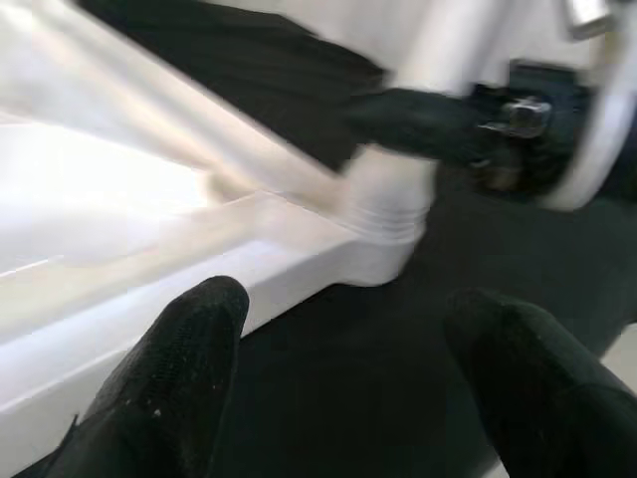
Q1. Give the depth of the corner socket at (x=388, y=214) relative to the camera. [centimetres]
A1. 25.2

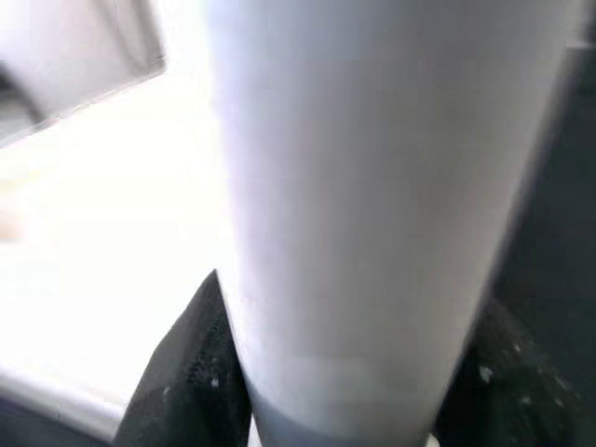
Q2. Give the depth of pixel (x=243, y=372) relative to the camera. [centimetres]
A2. 6.4

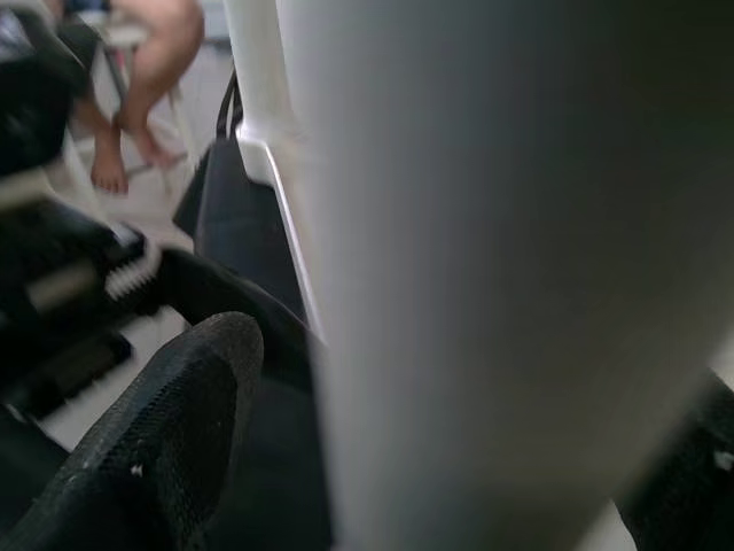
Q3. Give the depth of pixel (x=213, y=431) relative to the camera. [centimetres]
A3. 6.8

